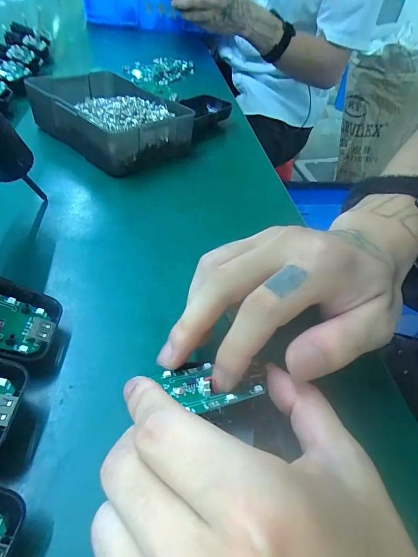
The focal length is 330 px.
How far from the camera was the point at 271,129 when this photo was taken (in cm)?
87.4

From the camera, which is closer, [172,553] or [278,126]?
[172,553]

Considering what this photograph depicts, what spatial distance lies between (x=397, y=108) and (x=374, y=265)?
1279mm

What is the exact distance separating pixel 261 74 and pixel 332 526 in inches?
38.16

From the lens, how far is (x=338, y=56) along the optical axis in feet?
2.421

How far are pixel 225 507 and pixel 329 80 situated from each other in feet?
3.082

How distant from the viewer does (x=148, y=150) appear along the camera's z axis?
342 millimetres

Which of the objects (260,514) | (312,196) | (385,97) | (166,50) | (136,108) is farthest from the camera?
(385,97)

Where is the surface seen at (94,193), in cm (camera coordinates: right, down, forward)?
(-10.8, -8.0, 30.6)

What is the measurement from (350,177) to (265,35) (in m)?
0.816

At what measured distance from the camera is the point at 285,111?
33.98 inches

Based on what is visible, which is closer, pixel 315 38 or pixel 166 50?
pixel 315 38

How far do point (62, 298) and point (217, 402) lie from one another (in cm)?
12.8

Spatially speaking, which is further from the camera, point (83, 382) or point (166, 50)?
point (166, 50)

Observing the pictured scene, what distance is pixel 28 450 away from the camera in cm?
15.8

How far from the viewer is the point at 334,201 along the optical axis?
0.979m

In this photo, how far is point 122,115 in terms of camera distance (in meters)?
0.345

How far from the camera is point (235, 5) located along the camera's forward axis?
0.636 metres

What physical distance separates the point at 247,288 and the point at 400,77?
128.5 centimetres

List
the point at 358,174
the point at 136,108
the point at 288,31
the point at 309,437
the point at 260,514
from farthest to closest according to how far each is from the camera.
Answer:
1. the point at 358,174
2. the point at 288,31
3. the point at 136,108
4. the point at 309,437
5. the point at 260,514

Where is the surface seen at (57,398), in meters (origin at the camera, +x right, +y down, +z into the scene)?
(-0.079, 0.063, 0.170)

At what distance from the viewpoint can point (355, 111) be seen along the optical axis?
3.878ft

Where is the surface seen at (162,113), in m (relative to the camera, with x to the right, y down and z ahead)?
(-0.052, -0.186, 0.366)
